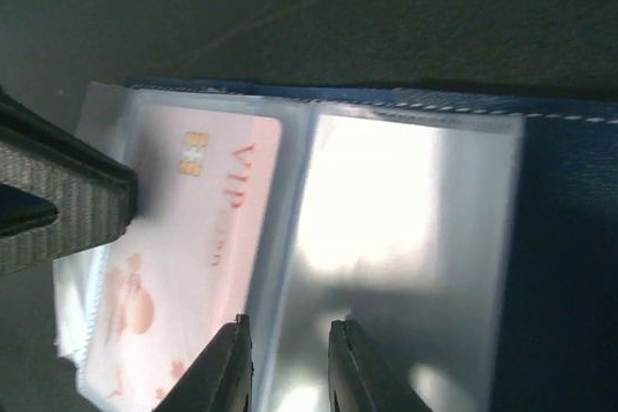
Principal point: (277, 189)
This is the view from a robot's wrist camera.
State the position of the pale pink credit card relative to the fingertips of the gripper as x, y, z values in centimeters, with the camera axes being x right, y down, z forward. (-2.9, -1.2, 1.9)
